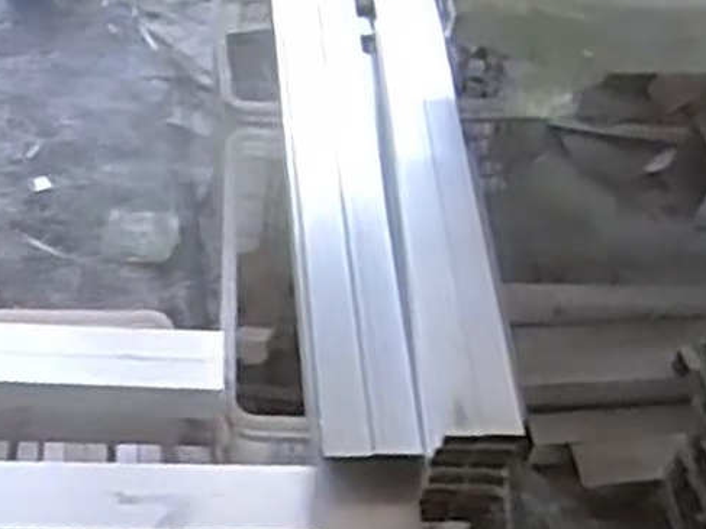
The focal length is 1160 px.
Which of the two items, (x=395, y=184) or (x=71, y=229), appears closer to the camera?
(x=395, y=184)

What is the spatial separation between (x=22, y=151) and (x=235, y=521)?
990mm

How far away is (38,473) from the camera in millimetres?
1140

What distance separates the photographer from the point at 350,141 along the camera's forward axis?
163.9 centimetres

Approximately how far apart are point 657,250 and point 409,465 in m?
0.838

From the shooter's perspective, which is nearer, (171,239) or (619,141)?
(171,239)

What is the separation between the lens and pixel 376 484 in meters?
1.182

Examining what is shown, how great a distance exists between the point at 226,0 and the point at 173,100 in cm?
21.8

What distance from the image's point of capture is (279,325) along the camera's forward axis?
5.207ft

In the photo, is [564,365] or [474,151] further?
[474,151]

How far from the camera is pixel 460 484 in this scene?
1.148 meters

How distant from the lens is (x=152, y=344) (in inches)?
48.16

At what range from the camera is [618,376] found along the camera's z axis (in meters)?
1.530

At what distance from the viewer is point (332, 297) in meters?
1.404

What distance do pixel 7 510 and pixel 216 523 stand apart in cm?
20.5

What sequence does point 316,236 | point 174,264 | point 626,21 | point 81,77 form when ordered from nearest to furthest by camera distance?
point 626,21
point 316,236
point 174,264
point 81,77

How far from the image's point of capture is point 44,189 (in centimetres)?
185.0

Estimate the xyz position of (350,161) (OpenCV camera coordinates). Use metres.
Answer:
(-0.006, -0.141, 1.606)

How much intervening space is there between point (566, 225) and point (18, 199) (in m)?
0.874

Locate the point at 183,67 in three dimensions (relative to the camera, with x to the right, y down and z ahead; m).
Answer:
(-0.299, -0.345, 2.033)

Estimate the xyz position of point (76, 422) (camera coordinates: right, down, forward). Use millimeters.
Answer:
(-303, 173, 1247)

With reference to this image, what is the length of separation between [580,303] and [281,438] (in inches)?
19.64

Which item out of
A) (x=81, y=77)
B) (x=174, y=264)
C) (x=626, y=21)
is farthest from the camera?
(x=81, y=77)
